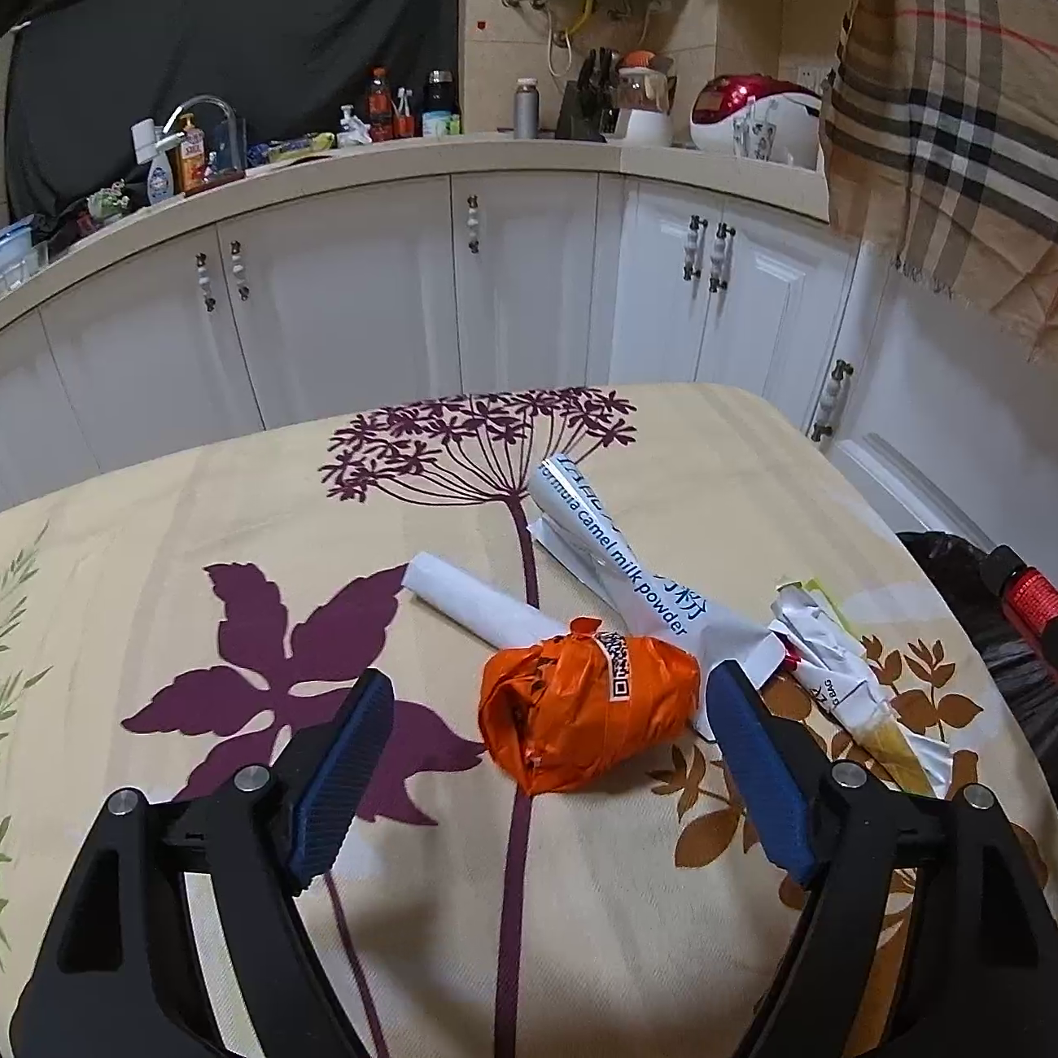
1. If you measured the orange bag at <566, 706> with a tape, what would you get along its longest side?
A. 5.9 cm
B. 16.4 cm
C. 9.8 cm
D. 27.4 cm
A.
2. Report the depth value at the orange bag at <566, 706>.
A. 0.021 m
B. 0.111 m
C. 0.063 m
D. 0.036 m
B.
